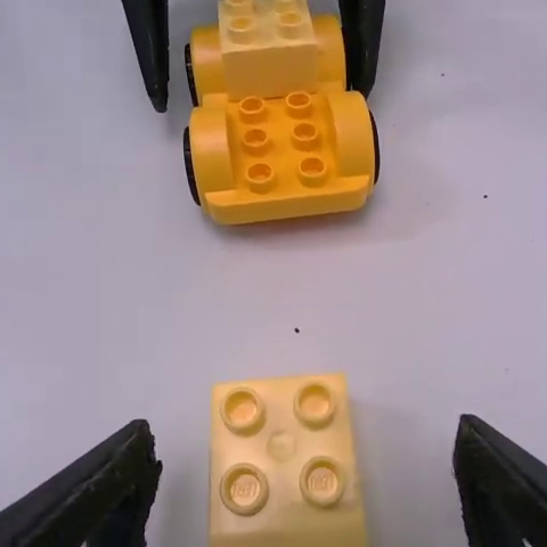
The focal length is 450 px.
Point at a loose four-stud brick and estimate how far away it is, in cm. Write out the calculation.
Position in the image: (285, 457)
Opposite edges: (210, 460), (356, 460)
Size in pixels = 356 - 210 = 146 px
Real size ≈ 3.1 cm
Depth = focal length · real size / size in pixels = 450 · 3.1 / 146 = 9.6 cm
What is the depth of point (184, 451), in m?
0.117
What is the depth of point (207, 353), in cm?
13.1
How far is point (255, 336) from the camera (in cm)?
13.4
